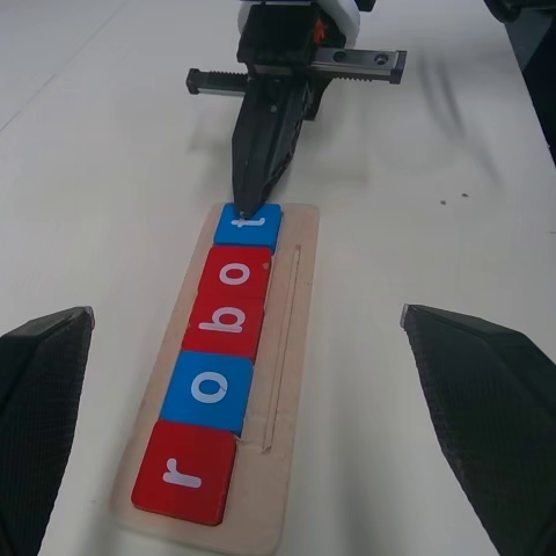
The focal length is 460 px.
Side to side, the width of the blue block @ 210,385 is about 1.2 inches.
